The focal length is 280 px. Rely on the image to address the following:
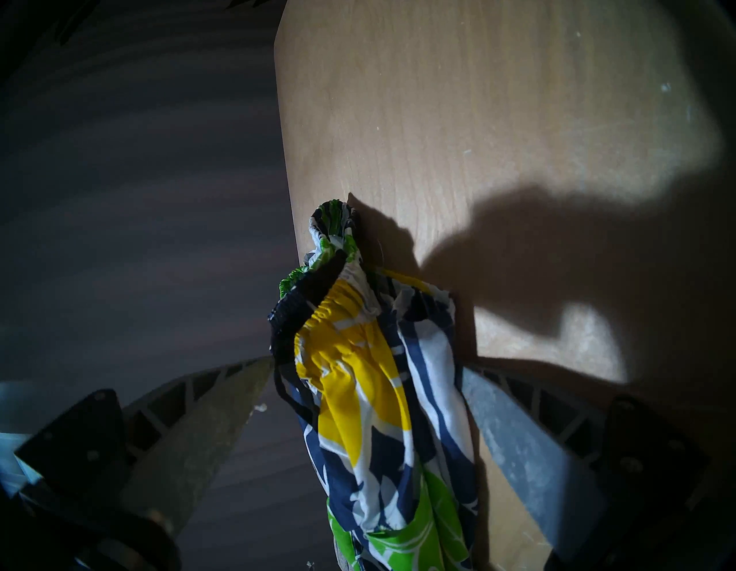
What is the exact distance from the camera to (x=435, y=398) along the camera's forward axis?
100mm

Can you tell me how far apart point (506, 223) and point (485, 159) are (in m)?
0.023

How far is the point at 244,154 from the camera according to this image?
79.3 cm

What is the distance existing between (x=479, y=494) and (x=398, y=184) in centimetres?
15.8

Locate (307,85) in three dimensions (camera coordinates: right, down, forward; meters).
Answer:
(-0.052, -0.184, 0.241)

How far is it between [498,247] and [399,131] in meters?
0.077

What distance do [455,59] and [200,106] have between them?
0.912 meters

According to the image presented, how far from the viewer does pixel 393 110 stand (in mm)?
130

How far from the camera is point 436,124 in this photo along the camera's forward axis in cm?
10.7

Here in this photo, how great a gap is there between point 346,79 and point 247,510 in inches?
60.34

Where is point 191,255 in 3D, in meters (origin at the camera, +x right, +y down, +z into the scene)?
(-0.513, -0.084, 0.796)

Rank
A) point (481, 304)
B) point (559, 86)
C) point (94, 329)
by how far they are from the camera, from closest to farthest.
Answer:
point (559, 86)
point (481, 304)
point (94, 329)

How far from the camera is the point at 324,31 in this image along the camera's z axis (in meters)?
0.185

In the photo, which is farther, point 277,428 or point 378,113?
point 277,428

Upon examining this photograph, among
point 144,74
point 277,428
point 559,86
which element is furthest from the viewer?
point 277,428

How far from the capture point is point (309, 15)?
20.6cm

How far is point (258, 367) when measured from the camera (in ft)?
0.325

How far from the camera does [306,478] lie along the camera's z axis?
3.766 ft

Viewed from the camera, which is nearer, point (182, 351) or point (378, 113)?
point (378, 113)

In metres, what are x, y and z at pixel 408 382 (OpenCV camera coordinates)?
(0.017, 0.038, 0.105)

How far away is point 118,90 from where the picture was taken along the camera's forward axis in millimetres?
611

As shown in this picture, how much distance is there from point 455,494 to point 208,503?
4.596 feet

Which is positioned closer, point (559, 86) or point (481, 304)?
point (559, 86)
